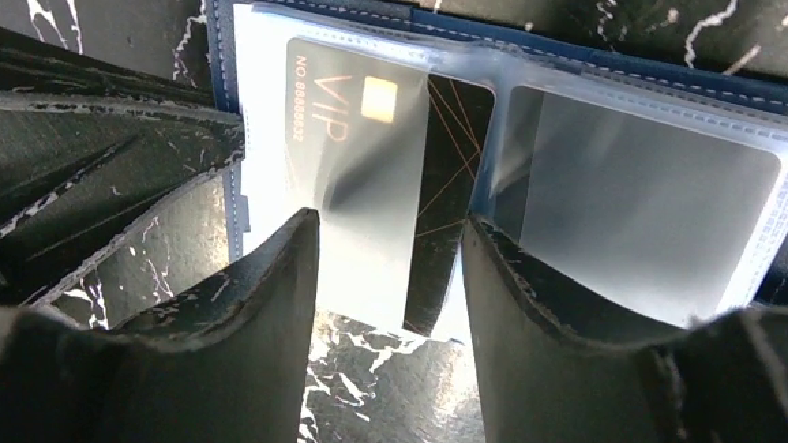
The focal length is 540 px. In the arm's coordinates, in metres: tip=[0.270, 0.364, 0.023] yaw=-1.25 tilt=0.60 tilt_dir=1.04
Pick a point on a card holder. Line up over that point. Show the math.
Card holder: at (667, 184)
Where the gripper would land: (397, 218)
Offset right in the picture ~ 0.066 m
Offset up in the picture ~ 0.023 m
Picture right, in the arm's axes = (cos(yaw), sin(yaw)) = (cos(-1.25), sin(-1.25)) = (0.315, -0.949)
Picture up, in the arm's axes = (-sin(yaw), cos(yaw)) = (0.949, 0.315)
Move = offset right * picture right + offset up * picture up = 0.066 * (0.315, -0.949) + 0.023 * (0.949, 0.315) = (0.043, -0.055) m
Target = tip + move = (0.270, 0.364) + (0.043, -0.055) = (0.313, 0.309) m
Length of the move = sqrt(0.043**2 + (-0.055)**2) = 0.070 m
Already lined up (within 0.02 m)? 0.070 >= 0.02, so no
